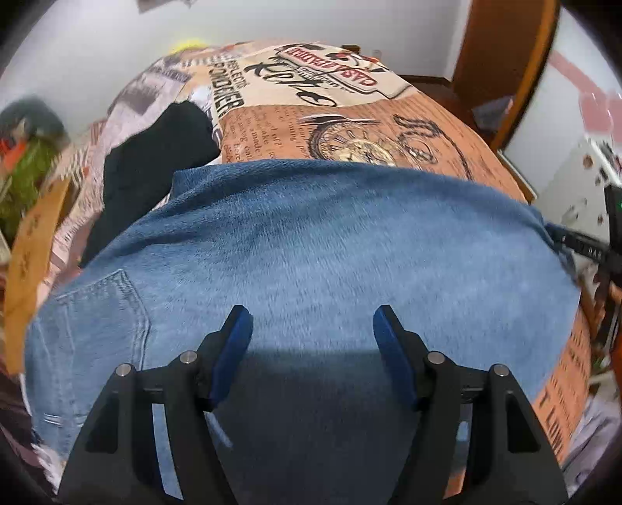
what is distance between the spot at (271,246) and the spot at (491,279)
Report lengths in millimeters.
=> approx 161 millimetres
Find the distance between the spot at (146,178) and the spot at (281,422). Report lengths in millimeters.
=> roughly 334 millimetres
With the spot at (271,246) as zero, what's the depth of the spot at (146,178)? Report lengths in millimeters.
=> Depth difference is 109 millimetres.
